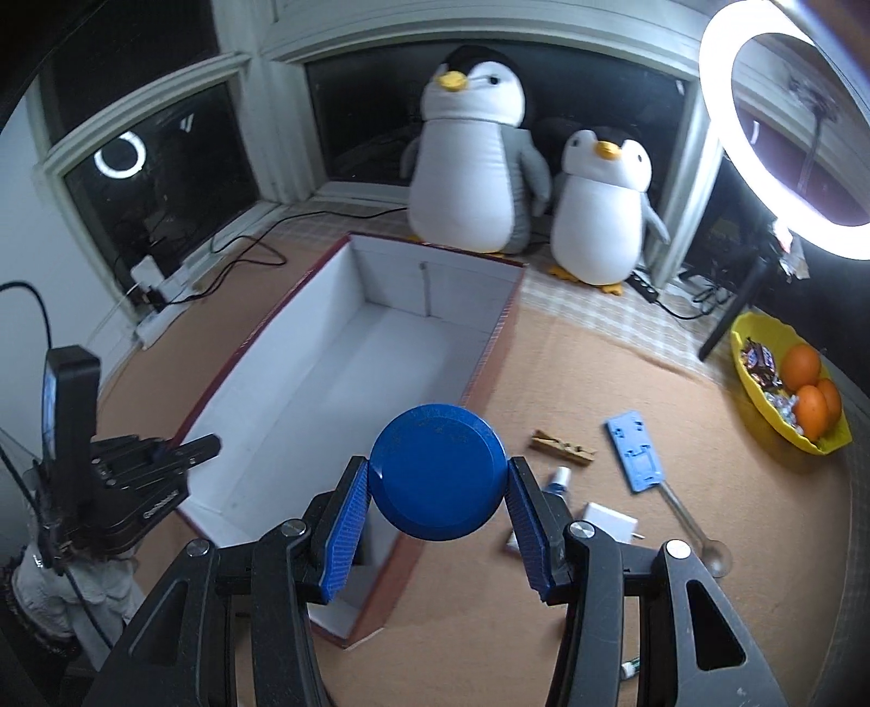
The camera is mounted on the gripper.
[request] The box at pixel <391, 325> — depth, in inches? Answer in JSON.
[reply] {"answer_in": 14.9}
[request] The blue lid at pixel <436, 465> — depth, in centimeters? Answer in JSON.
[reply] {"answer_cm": 11.2}
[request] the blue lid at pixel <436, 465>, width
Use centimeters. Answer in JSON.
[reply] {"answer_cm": 4.8}
